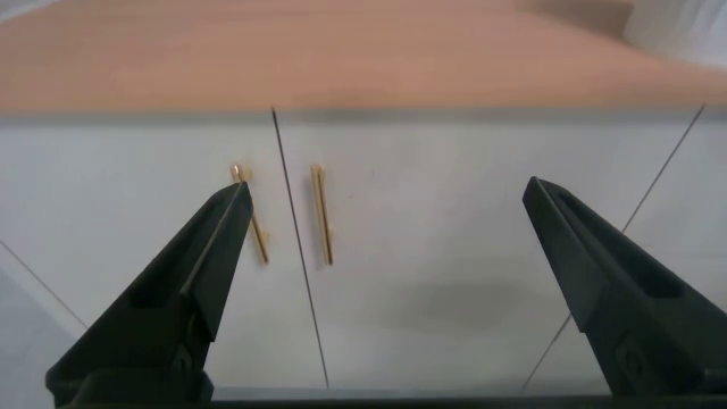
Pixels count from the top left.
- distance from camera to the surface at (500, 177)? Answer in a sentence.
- The camera sees the surface at (500, 177) at a depth of 39.9 cm.
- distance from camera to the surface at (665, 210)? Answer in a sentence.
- The camera sees the surface at (665, 210) at a depth of 43.7 cm.
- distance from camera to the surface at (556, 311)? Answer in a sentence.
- The camera sees the surface at (556, 311) at a depth of 59.2 cm.
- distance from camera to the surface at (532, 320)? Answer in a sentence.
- The camera sees the surface at (532, 320) at a depth of 61.4 cm.
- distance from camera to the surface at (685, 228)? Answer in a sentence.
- The camera sees the surface at (685, 228) at a depth of 46.2 cm.
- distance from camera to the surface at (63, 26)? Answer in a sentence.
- The camera sees the surface at (63, 26) at a depth of 50.8 cm.
